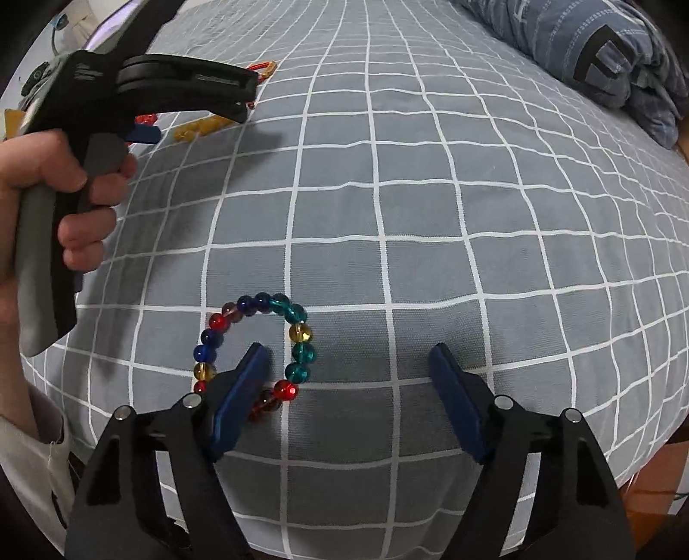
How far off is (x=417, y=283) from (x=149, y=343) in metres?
0.153

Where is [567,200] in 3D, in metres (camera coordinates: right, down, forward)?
(0.151, -0.056, 0.133)

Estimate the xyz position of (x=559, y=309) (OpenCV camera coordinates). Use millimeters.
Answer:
(113, 16, 112)

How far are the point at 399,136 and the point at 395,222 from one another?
0.072 m

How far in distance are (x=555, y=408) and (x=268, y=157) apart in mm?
226

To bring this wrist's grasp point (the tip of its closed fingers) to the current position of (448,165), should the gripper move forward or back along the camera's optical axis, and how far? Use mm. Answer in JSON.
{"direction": "forward", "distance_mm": 21}

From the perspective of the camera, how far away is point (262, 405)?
0.337 feet

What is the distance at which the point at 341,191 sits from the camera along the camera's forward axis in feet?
0.482

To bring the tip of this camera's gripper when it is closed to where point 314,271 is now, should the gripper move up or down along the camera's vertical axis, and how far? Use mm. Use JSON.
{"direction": "up", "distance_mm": 41}

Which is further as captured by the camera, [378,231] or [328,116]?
[328,116]

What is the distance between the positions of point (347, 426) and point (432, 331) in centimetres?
5.7

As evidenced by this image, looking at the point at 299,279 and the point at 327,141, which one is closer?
the point at 299,279

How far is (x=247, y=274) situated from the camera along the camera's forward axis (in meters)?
0.132

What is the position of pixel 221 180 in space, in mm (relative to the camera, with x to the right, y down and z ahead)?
(-88, -68, 156)

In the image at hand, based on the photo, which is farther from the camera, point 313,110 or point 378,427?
point 313,110

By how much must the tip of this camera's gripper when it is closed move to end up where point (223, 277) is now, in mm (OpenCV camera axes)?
(-71, -38, 3)

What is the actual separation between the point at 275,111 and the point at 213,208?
0.330ft

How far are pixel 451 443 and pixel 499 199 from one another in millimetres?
138

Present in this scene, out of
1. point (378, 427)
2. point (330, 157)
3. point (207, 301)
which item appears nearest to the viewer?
point (378, 427)

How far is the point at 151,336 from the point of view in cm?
11.9

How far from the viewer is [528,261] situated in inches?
4.91

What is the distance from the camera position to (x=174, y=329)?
0.122 m

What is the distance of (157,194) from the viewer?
156 mm

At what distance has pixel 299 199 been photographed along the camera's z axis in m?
0.146

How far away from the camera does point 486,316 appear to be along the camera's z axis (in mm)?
117

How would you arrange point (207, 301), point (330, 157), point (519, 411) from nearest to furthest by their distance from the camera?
point (519, 411)
point (207, 301)
point (330, 157)

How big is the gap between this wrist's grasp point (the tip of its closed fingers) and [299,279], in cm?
4.6
